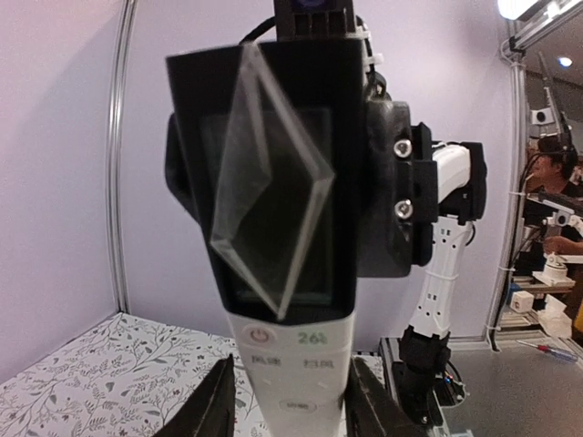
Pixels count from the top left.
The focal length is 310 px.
Query: So how far away from us is the remote at (291, 363) in this picture?
Result: 7 centimeters
